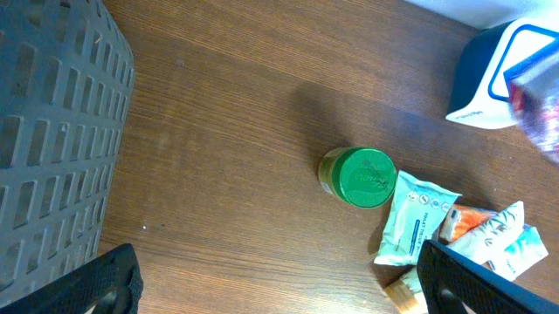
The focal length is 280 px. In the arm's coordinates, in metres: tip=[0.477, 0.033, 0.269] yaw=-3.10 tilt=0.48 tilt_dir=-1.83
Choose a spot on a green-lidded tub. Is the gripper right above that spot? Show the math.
Green-lidded tub: at (355, 168)
Where the gripper would land: (247, 183)
Gap right in the image ~ 0.109 m
Gap up in the image ~ 0.022 m
Image right, in the arm's axes = (cos(yaw), sin(yaw)) = (cos(-3.10), sin(-3.10)) = (-0.999, -0.042)
Image up, in the arm's axes = (-sin(yaw), cos(yaw)) = (0.042, -0.999)
Move = gap right * image right + gap up * image up = 0.109 * (-0.999, -0.042) + 0.022 * (0.042, -0.999) = (-0.108, -0.027) m
Goal = tip + move = (0.477, 0.033) + (-0.108, -0.027) = (0.369, 0.006) m
Length of the move = sqrt((-0.108)**2 + (-0.027)**2) = 0.111 m
Lined up (within 0.02 m)? 0.111 >= 0.02, so no
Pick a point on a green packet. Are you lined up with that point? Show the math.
Green packet: at (422, 201)
Where the gripper would land: (247, 183)
Gap right in the image ~ 0.231 m
Gap up in the image ~ -0.024 m
Image right, in the arm's axes = (cos(yaw), sin(yaw)) = (cos(-3.10), sin(-3.10)) = (-0.999, -0.042)
Image up, in the arm's axes = (-sin(yaw), cos(yaw)) = (0.042, -0.999)
Move = gap right * image right + gap up * image up = 0.231 * (-0.999, -0.042) + (-0.024) * (0.042, -0.999) = (-0.232, 0.014) m
Goal = tip + move = (0.477, 0.033) + (-0.232, 0.014) = (0.245, 0.047) m
Length of the move = sqrt((-0.232)**2 + 0.014**2) = 0.232 m
Lined up (within 0.02 m)? 0.232 >= 0.02, so no
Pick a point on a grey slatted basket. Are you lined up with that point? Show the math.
Grey slatted basket: at (66, 59)
Where the gripper would land: (247, 183)
Gap right in the image ~ -0.121 m
Gap up in the image ~ 0.094 m
Image right, in the arm's axes = (cos(yaw), sin(yaw)) = (cos(-3.10), sin(-3.10)) = (-0.999, -0.042)
Image up, in the arm's axes = (-sin(yaw), cos(yaw)) = (0.042, -0.999)
Move = gap right * image right + gap up * image up = -0.121 * (-0.999, -0.042) + 0.094 * (0.042, -0.999) = (0.125, -0.089) m
Goal = tip + move = (0.477, 0.033) + (0.125, -0.089) = (0.602, -0.056) m
Length of the move = sqrt(0.125**2 + (-0.089)**2) = 0.153 m
Lined up (within 0.02 m)? 0.153 >= 0.02, so no
